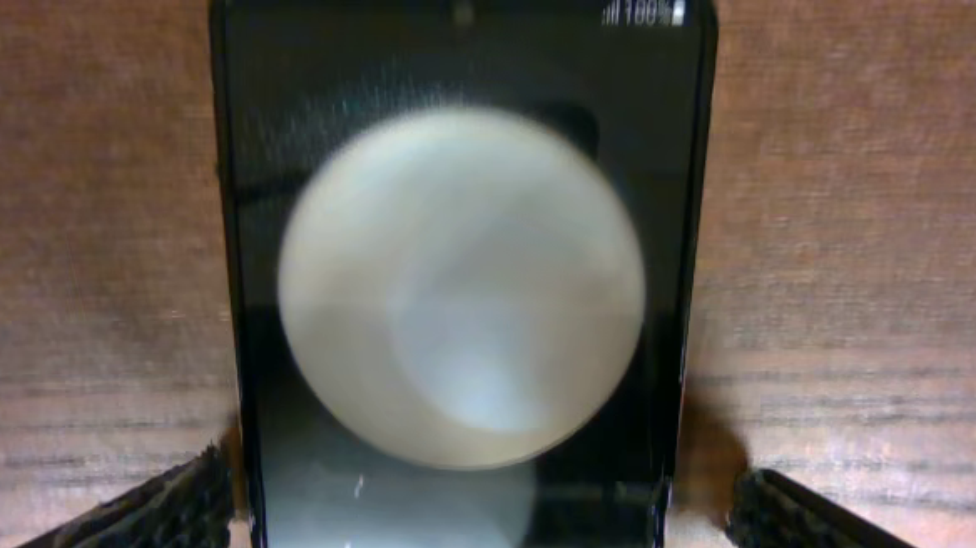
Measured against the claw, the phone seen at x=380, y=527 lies left.
